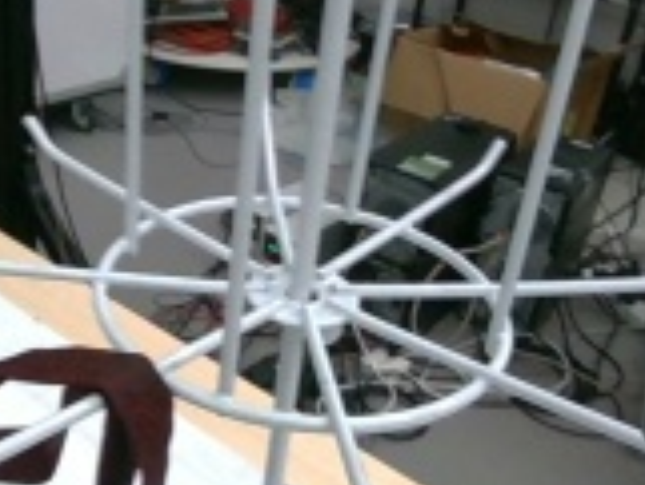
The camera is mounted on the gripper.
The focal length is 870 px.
<question>quick q: the spot at pixel (x=294, y=42) under 100 centimeters from the cam?</question>
<answer>No.</answer>
<question>Check if the spot at pixel (x=70, y=10) is closer to camera than the spot at pixel (x=34, y=286).</question>
<answer>No.</answer>
<question>Does the spot at pixel (x=14, y=38) appear deeper in the image than the spot at pixel (x=62, y=94)?</question>
<answer>No.</answer>
<question>What depth would a depth sensor at the camera report for the spot at pixel (x=590, y=158), in centimetres?</question>
<answer>183 centimeters.</answer>
<question>What distance separates the spot at pixel (x=630, y=346) from the camera, in centimetres?</question>
<answer>189 centimeters.</answer>
<question>Give me the direct distance from the spot at pixel (x=70, y=10) to the spot at pixel (x=294, y=42). (in centimetres)</question>
<answer>93 centimeters.</answer>
